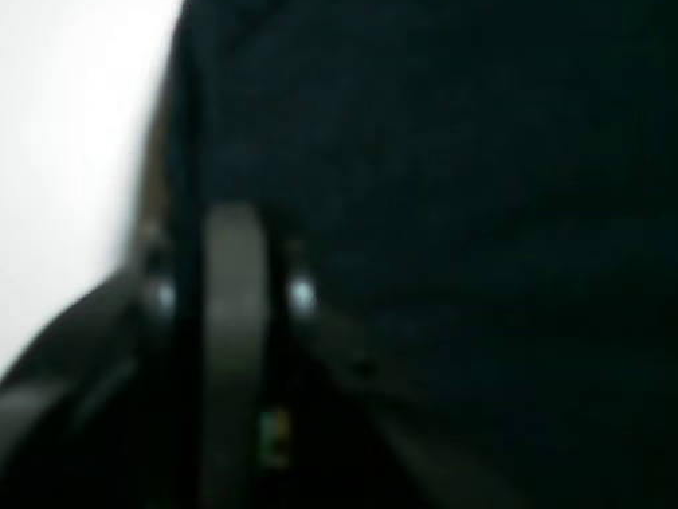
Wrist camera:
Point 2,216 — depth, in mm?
112mm or so.

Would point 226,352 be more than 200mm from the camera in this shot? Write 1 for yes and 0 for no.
0

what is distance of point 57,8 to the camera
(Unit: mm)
Roughly 124mm.

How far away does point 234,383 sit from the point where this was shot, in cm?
It's roughly 9.8cm from the lens.

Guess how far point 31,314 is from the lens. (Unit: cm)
Approximately 11.0cm.

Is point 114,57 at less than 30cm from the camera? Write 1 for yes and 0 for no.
1

